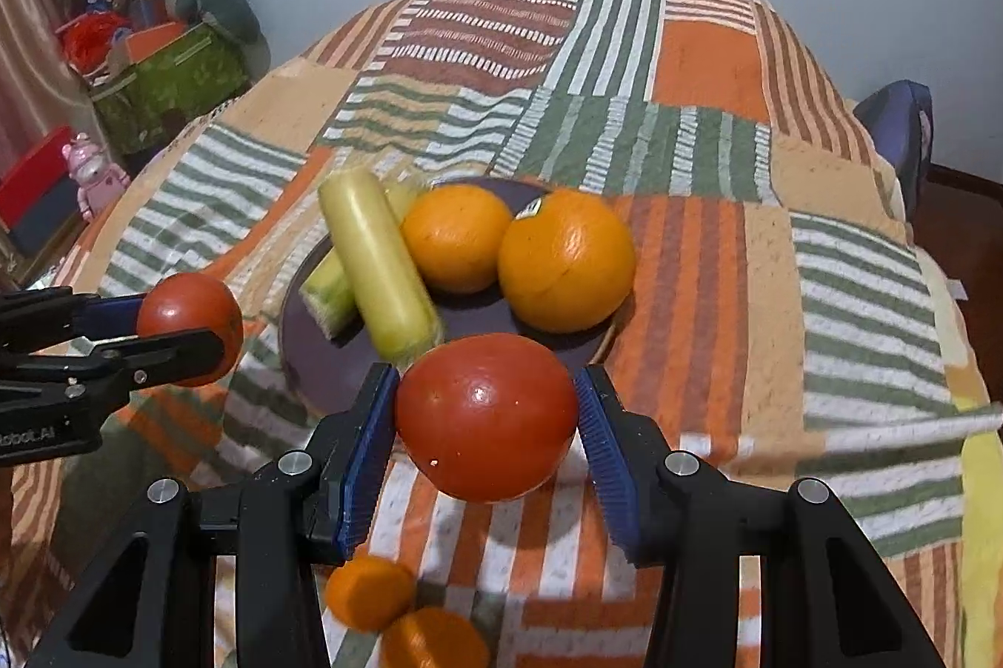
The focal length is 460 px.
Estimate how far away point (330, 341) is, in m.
0.249
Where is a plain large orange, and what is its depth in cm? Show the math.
Location: (569, 258)
Endpoints: (509, 302), (625, 224)
Span in the image = √((625 - 509)² + (302 - 224)²) = 140 px
True span ≈ 6.4 cm
Distance = focal length × true span / span in the image = 460 × 6.4 / 140 = 21.0 cm
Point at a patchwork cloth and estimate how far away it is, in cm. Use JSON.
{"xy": [791, 338], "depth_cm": 19.9}
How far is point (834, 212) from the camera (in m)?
0.275
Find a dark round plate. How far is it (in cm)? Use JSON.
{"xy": [326, 371], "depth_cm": 23.1}
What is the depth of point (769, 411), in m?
0.177
